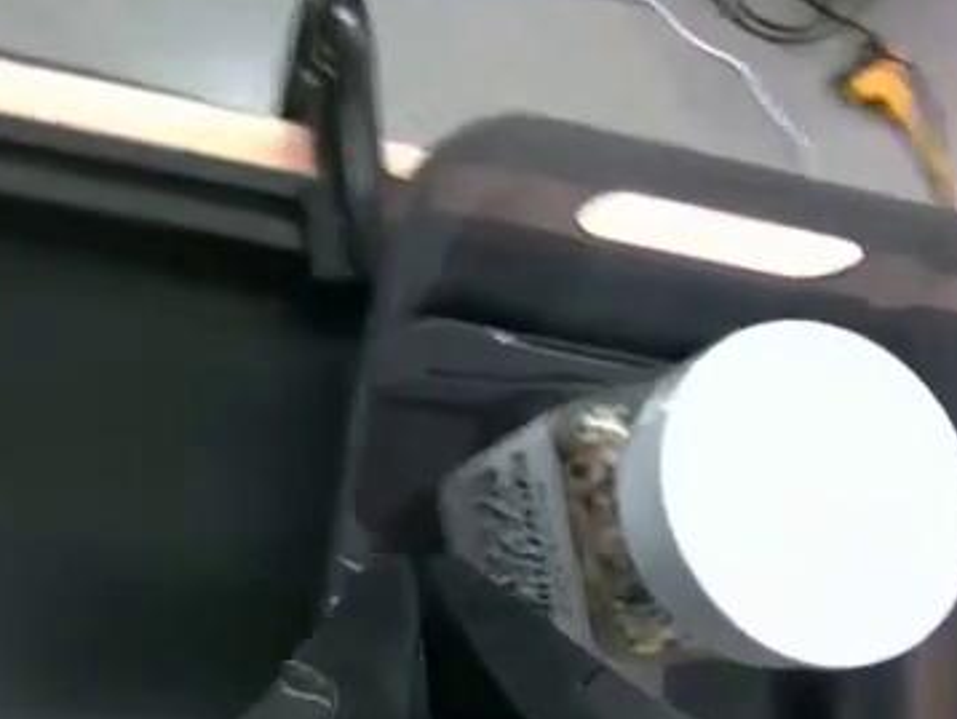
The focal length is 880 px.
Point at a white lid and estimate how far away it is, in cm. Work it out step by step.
Location: (797, 511)
Edge pixels: (796, 322), (796, 664)
Size in the image = 664 − 322 = 342 px
Physical size ≈ 4.4 cm
Depth = focal length × physical size / size in the image = 880 × 4.4 / 342 = 11.3 cm
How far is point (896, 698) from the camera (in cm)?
20.9
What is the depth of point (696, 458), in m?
0.104
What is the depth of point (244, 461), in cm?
21.3
